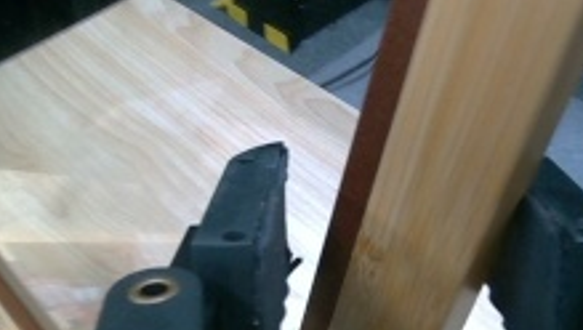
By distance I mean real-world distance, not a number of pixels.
Pixel [581, 288] and pixel [453, 243] sit about 16 mm from each other.
The distance from the camera to pixel [581, 288] is 68 mm.
The image puts pixel [576, 286] at a depth of 68 mm.
In this image, the depth of pixel [461, 83] is roughly 63 mm.
The distance from the camera to pixel [453, 243] is 69 mm.
